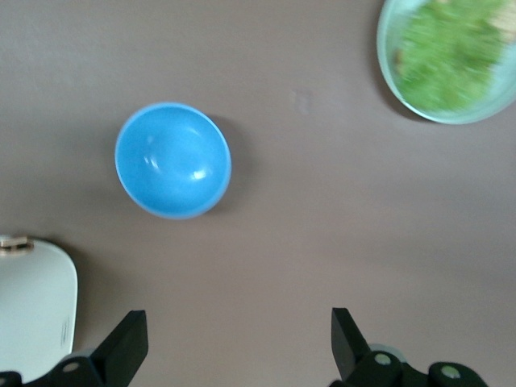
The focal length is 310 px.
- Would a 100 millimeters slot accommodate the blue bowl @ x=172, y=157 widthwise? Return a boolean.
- False
